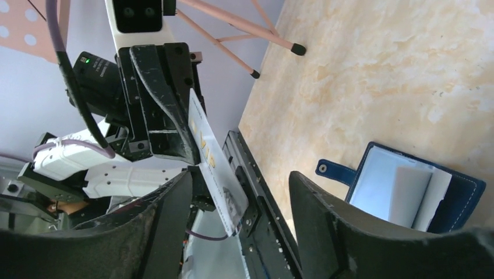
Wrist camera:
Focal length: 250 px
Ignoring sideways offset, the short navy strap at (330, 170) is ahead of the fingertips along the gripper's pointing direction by 10 cm.
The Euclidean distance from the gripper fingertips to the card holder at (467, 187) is 18 cm.
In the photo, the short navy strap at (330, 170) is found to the right of the gripper.
